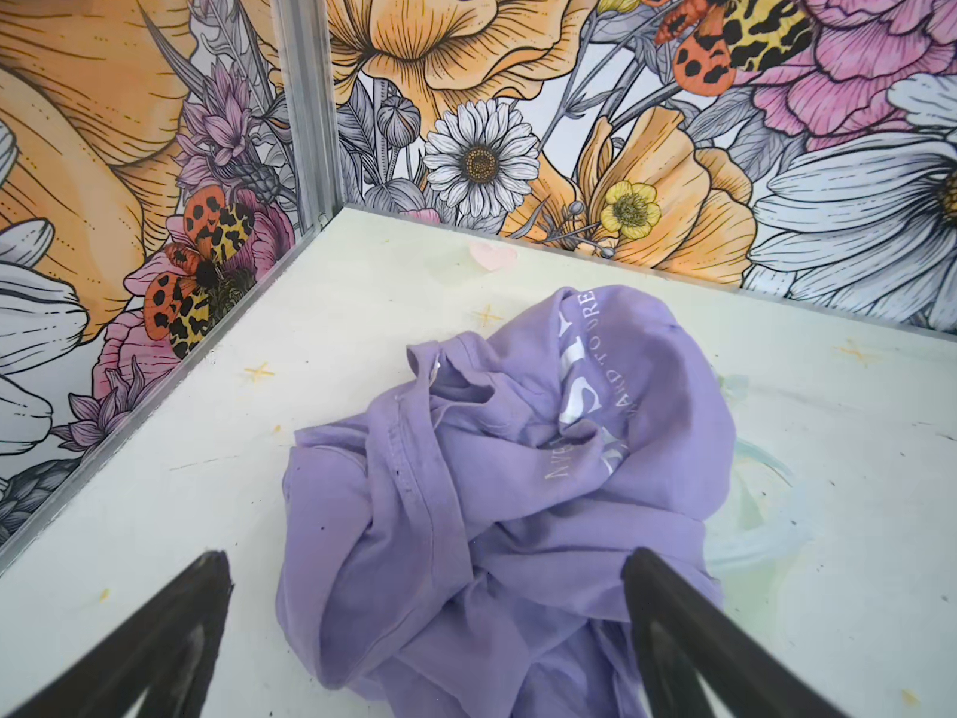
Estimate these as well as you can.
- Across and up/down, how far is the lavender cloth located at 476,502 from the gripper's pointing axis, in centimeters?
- Go 2.2 cm right and 4.7 cm down.
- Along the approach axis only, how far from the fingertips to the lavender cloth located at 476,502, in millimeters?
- Approximately 66 mm.
